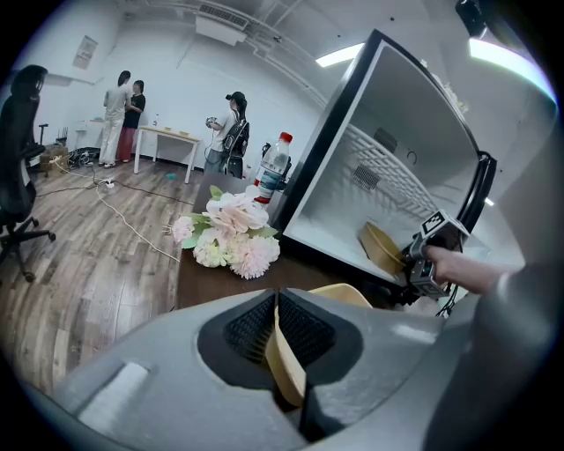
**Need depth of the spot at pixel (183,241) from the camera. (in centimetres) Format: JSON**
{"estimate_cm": 14}

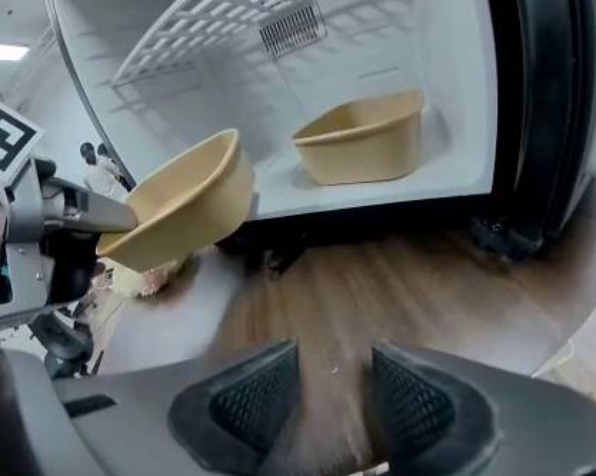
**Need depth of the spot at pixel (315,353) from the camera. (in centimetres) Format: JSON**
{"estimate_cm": 14}

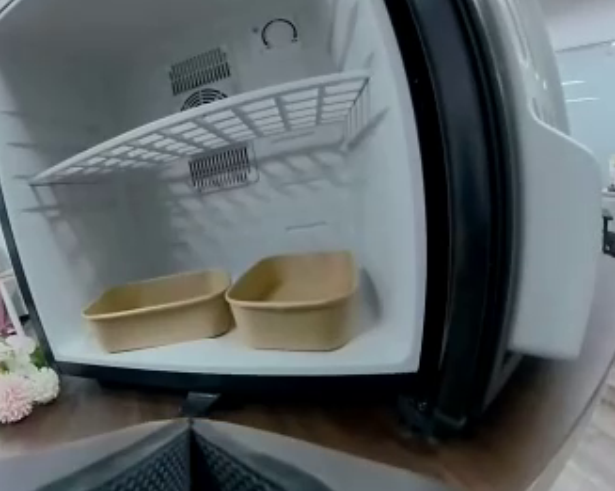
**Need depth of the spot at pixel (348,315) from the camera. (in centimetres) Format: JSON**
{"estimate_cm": 23}

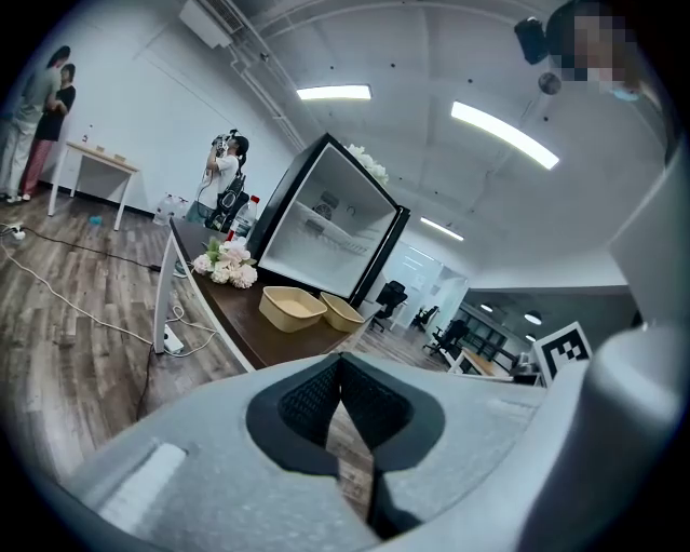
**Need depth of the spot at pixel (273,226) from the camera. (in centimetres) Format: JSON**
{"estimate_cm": 42}

